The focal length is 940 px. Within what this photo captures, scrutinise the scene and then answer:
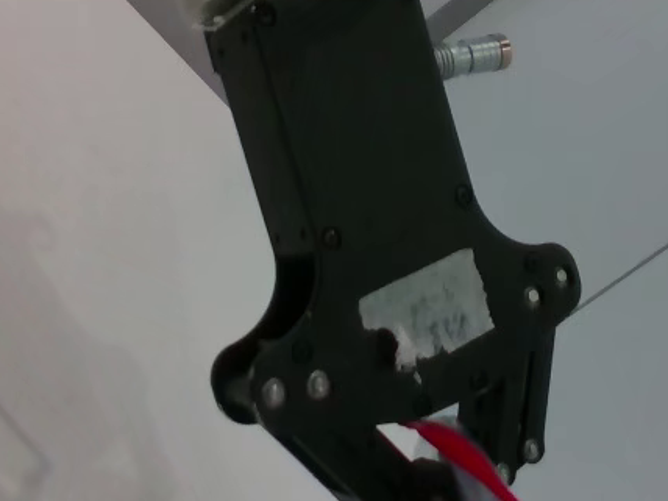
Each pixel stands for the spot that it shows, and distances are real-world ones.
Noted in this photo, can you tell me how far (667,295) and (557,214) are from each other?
0.381 feet

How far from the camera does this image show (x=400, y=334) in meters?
0.210

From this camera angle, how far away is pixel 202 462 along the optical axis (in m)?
0.424

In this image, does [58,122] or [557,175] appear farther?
[557,175]

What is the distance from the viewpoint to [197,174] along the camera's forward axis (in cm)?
58.0

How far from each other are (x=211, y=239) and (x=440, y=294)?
0.343 metres

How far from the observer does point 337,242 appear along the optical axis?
0.206 meters

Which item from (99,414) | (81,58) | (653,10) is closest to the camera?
(99,414)

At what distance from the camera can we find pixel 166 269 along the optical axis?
49.3cm

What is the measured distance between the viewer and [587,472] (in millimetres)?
590

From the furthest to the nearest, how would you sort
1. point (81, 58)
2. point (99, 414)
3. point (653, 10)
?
point (653, 10) → point (81, 58) → point (99, 414)

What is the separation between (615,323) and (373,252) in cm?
46.9

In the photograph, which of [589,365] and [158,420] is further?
[589,365]

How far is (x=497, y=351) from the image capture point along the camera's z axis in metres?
0.220

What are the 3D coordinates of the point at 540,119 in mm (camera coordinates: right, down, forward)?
(172, -110, 777)

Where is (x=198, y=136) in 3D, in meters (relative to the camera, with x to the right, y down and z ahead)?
(-0.086, -0.073, 0.613)

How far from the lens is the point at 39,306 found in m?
0.407

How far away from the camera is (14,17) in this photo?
52.5cm

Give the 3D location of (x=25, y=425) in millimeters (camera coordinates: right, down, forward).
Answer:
(-113, 64, 363)

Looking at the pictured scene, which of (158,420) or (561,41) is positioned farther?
(561,41)

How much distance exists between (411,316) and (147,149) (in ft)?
1.211

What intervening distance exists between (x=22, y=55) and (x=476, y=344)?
14.61 inches

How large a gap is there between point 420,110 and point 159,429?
0.249 metres
